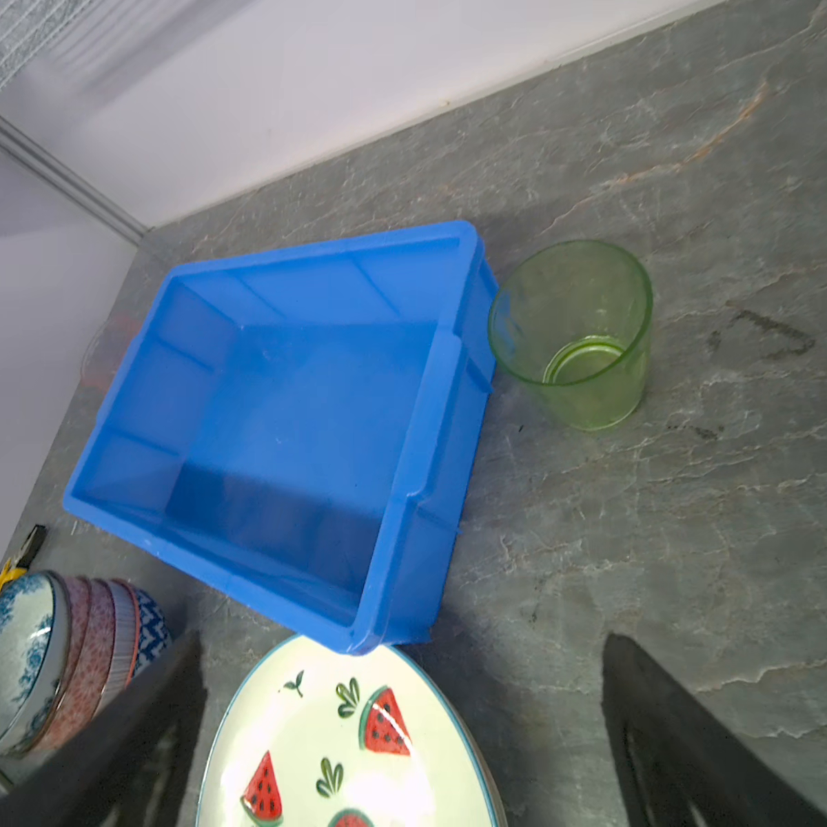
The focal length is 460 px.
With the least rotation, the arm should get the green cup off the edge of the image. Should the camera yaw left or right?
left
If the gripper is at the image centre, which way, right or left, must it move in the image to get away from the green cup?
left
